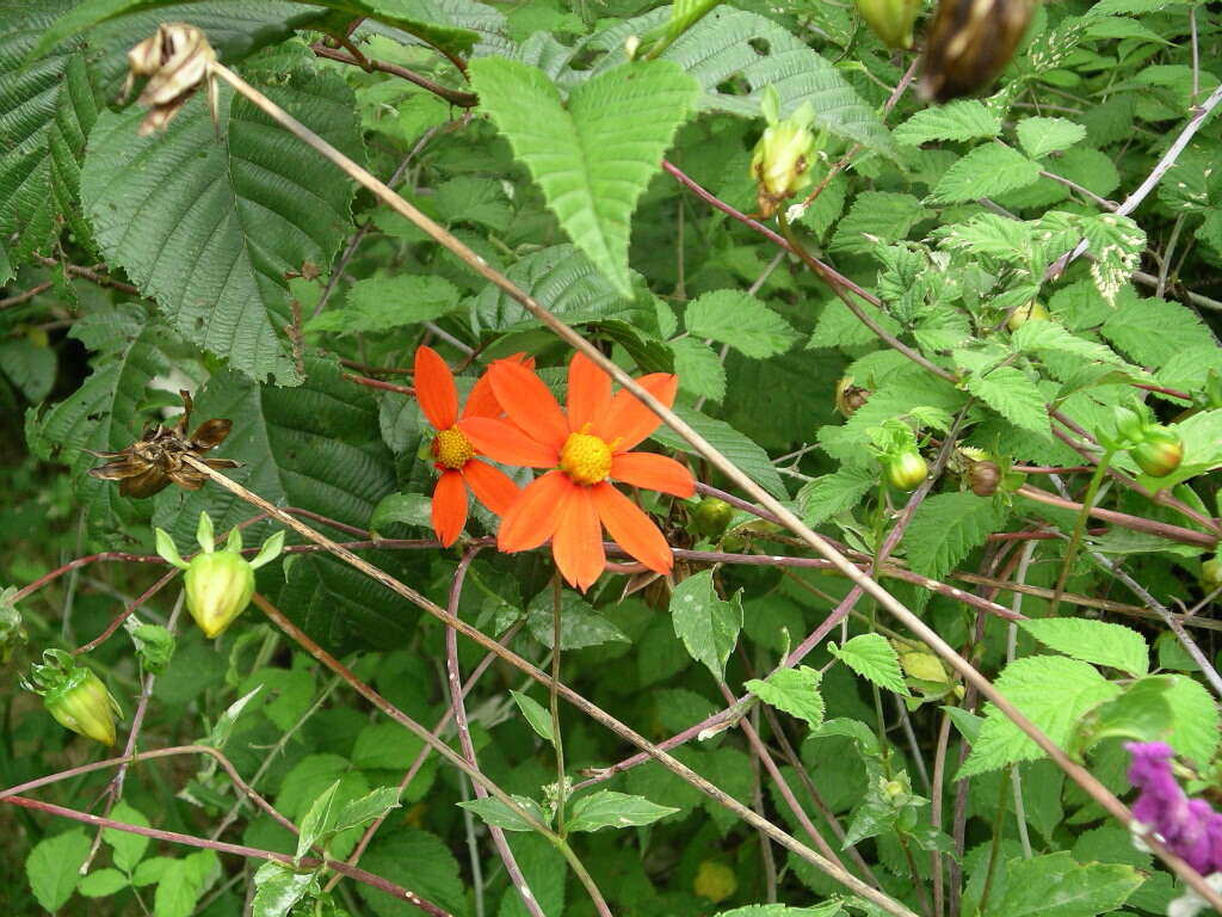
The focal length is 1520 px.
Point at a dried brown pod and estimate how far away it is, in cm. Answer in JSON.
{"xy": [165, 456], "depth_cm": 42.7}
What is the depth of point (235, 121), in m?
0.447
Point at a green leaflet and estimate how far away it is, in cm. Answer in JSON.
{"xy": [224, 213], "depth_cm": 44.3}
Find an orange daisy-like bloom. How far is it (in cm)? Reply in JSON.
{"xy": [578, 466], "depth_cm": 42.3}
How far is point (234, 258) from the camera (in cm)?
44.1
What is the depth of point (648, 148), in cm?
33.4
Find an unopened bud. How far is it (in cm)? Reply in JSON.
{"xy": [782, 154], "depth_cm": 37.4}
